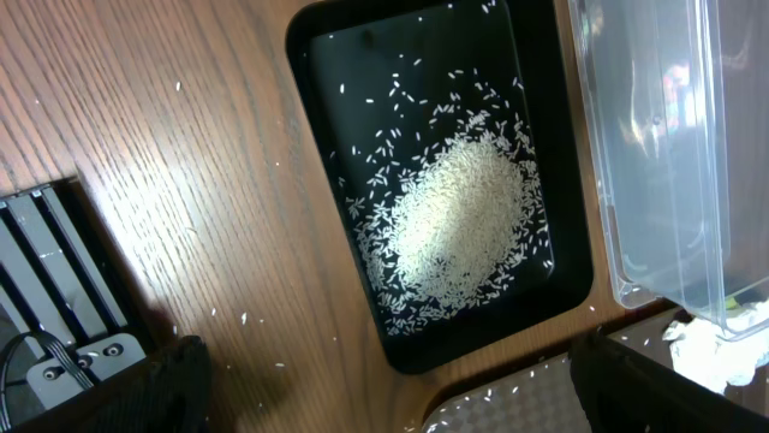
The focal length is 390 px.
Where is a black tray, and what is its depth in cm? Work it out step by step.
Position in the image: (460, 37)
Edge pixels: (335, 198), (569, 122)
Size in the image = √((569 - 335)² + (198 - 122)²) = 246 px
True size ≈ 18.9 cm
Depth = focal length · true size / size in the image = 390 · 18.9 / 246 = 30.0 cm
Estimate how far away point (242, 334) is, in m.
0.308
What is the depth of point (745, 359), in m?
0.408
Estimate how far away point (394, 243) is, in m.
0.318
